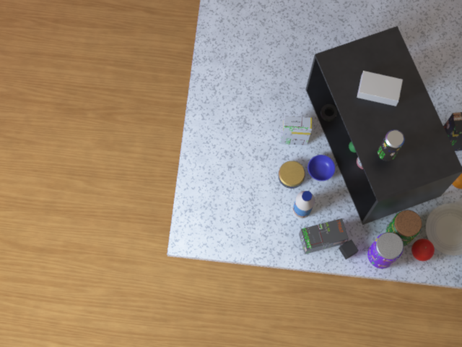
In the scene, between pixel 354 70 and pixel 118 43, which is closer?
pixel 354 70

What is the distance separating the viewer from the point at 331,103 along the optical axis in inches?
120.05

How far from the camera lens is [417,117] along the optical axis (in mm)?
2744

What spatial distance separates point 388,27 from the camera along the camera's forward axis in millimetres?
3139

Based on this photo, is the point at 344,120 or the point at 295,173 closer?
the point at 344,120

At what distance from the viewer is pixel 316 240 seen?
285.1cm

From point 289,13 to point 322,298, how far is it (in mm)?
1148

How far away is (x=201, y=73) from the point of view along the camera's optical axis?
10.102 feet

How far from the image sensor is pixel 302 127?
2865 millimetres

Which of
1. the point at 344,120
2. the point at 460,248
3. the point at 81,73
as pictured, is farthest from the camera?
the point at 81,73

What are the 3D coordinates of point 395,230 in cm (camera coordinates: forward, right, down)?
(281.3, 49.7, 17.1)

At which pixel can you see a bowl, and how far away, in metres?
[321,168], 2.991 metres

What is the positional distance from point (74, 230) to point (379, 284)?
121.8 centimetres

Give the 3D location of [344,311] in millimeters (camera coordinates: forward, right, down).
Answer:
(3622, 441, 534)

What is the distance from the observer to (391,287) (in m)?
3.652

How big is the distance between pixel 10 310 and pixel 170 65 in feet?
3.889

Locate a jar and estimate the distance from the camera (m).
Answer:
(385, 250), 2.769 m

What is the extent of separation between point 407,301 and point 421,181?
1.071 m

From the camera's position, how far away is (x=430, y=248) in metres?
2.865
